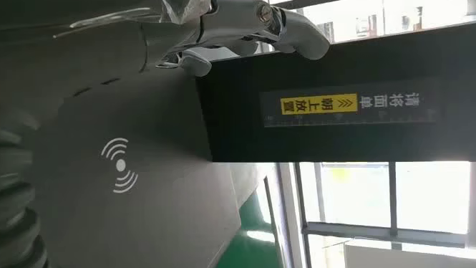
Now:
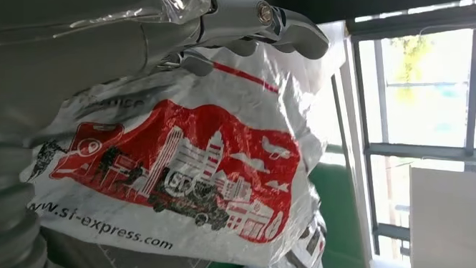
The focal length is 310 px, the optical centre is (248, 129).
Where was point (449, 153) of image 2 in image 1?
[377, 233]
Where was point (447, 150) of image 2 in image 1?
[375, 230]
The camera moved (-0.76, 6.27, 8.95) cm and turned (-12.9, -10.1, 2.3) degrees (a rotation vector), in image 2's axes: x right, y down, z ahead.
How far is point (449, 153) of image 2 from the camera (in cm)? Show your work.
Same point in image 1: (377, 233)
Lens distortion: small
Corrected for the turn = (377, 233) rotated by (12.9, 10.1, -2.3) degrees = (442, 159)
Parallax in x = 442 - 449 = -7 px, too small to triangulate
Depth ~ 298.5 cm
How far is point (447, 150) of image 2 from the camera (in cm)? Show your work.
Same point in image 1: (375, 230)
Lens distortion: small
Corrected for the turn = (375, 230) rotated by (12.9, 10.1, -2.3) degrees = (440, 156)
Parallax in x = 440 - 447 = -7 px, too small to triangulate
Depth ~ 300.6 cm
